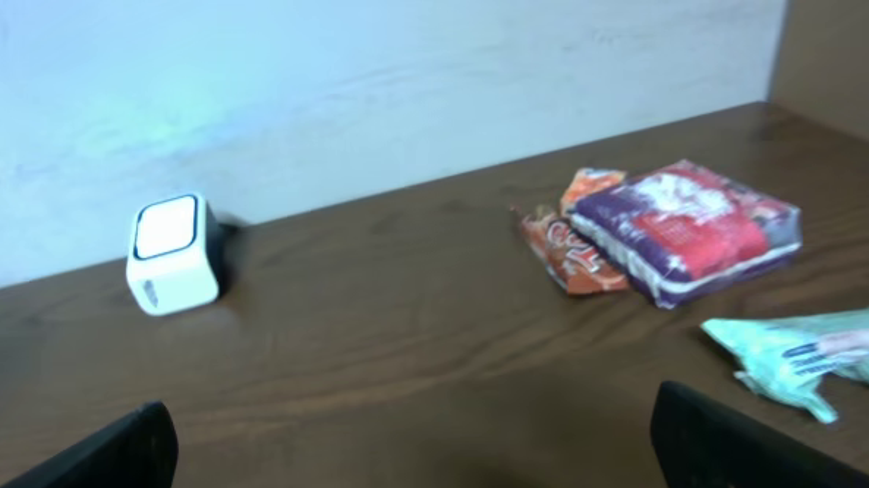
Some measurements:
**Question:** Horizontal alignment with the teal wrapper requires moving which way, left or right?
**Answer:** right

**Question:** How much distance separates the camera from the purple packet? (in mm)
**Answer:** 383

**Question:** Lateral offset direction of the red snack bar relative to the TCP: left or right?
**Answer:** right

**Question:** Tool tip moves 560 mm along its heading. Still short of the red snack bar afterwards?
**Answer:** nope

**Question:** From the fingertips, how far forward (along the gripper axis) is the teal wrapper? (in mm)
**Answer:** 165

